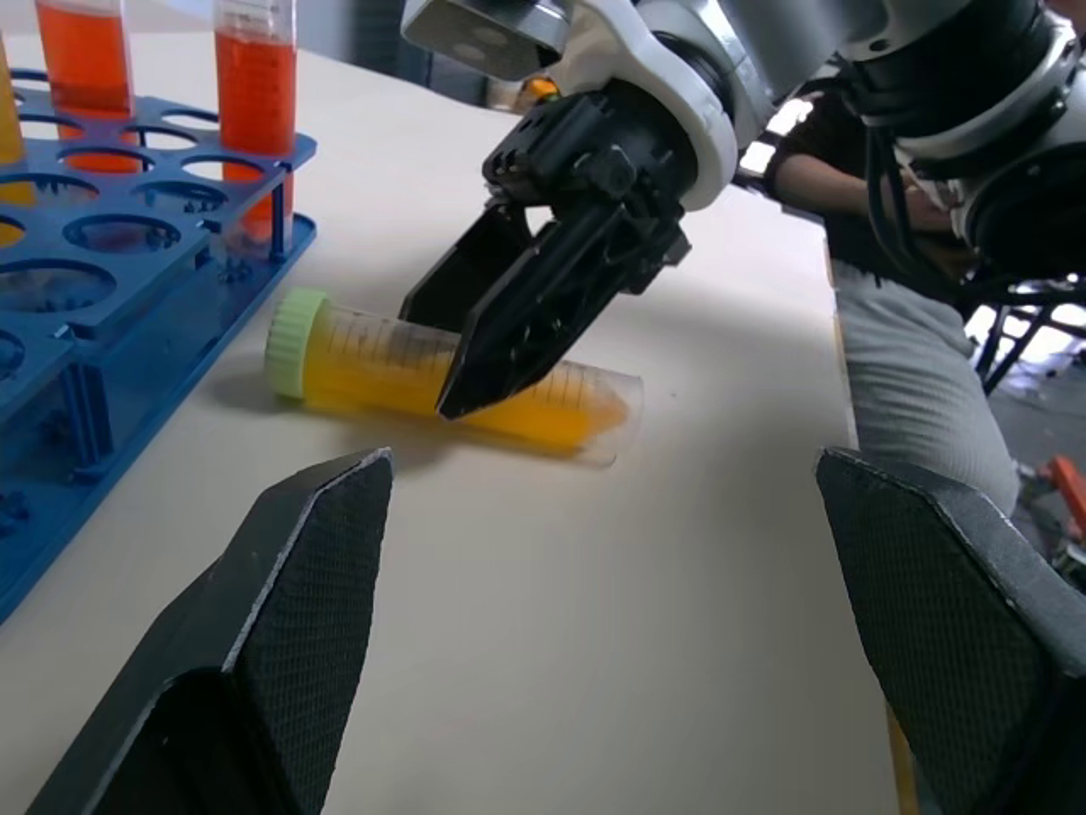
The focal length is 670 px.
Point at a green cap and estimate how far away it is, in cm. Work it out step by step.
Position in the image: (296, 313)
Edges: (278, 392), (304, 288)
Size in pixels = sqrt((304 - 278)^2 + (392 - 288)^2) = 107 px
Physical size: about 3.4 cm
Distance from the camera = focal length * physical size / size in pixels = 670 * 3.4 / 107 = 21.3 cm
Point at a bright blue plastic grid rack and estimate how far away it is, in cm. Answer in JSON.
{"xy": [126, 296], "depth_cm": 16.7}
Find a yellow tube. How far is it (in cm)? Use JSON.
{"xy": [336, 357], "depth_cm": 21.3}
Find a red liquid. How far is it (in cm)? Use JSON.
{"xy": [258, 68], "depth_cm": 25.6}
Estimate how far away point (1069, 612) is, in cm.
6.0
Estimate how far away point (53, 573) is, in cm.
14.7
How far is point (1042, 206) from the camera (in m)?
0.255
